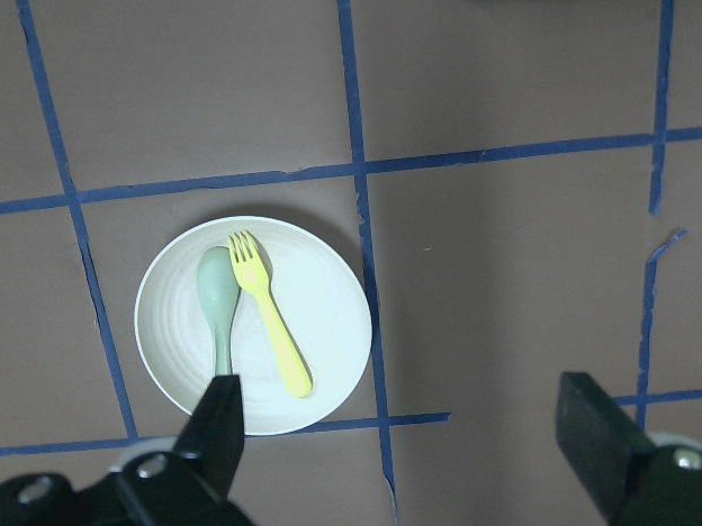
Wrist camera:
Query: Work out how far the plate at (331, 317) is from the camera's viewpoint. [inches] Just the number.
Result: 18.3
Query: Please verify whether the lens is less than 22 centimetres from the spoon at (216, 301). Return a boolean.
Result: false
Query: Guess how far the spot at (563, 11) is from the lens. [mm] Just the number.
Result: 388
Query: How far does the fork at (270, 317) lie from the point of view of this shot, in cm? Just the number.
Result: 45.2
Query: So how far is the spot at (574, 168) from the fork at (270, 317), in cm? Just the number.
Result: 28.0
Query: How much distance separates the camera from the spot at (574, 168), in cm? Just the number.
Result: 42.1
